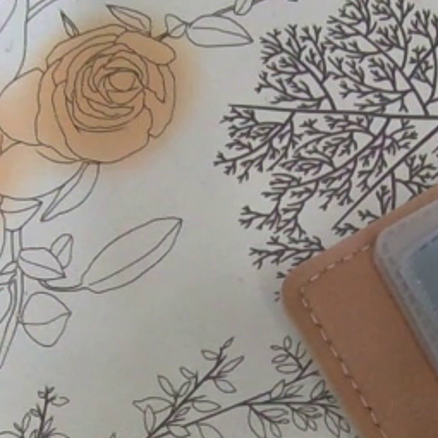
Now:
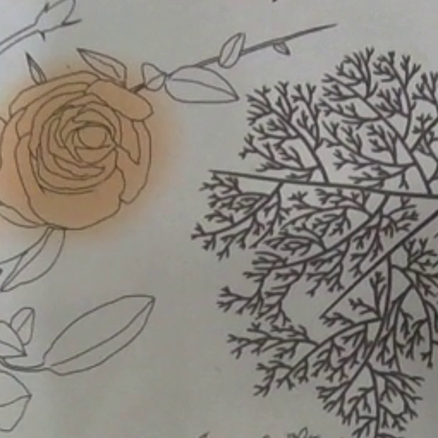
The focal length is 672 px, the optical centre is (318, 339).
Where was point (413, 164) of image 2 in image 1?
[410, 90]
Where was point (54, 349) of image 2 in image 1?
[91, 270]
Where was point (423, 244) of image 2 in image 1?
[423, 159]
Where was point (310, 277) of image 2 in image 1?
[322, 193]
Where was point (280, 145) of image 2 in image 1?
[291, 79]
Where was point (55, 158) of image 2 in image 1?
[89, 101]
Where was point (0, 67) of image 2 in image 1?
[37, 25]
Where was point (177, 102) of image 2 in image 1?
[198, 47]
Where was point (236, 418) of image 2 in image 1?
[259, 322]
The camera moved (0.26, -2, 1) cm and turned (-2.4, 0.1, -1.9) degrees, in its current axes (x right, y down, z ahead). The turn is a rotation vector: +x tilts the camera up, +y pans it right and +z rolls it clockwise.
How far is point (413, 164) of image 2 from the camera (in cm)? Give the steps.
Same point in image 1: (410, 90)
Lens distortion: small
Without the rotation = (410, 90) rotated by (2.4, -0.1, 1.9) degrees = (419, 61)
Parallax in y = 61 − 164 = -103 px
Pixels from centre = 61 − 339 = -278 px
Depth = (focal length × move down − pixels from centre × move ahead) / parallax = (672 × (-2) − (-278) × 1) / (-103) = (-1344 − (-278)) / (-103) = -1066 / (-103) = 10.3 cm
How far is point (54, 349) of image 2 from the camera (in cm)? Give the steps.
Same point in image 1: (91, 270)
Lens distortion: small
Without the rotation = (91, 270) rotated by (2.4, -0.1, 1.9) degrees = (91, 234)
Parallax in y = 234 − 349 = -115 px
Pixels from centre = 234 − 339 = -105 px
Depth = (focal length × move down − pixels from centre × move ahead) / parallax = (672 × (-2) − (-105) × 1) / (-115) = (-1344 − (-105)) / (-115) = -1239 / (-115) = 10.8 cm
